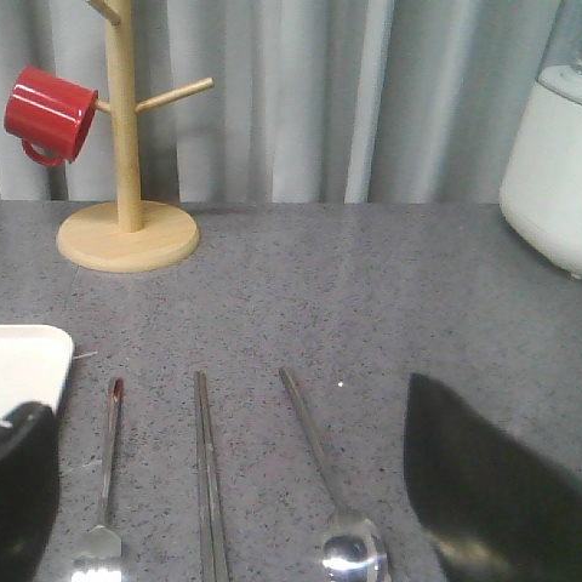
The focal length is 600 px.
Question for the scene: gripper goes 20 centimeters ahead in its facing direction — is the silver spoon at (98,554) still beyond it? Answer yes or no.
No

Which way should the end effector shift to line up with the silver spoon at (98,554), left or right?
Left

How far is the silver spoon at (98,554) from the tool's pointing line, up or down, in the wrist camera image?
18.5 centimeters down

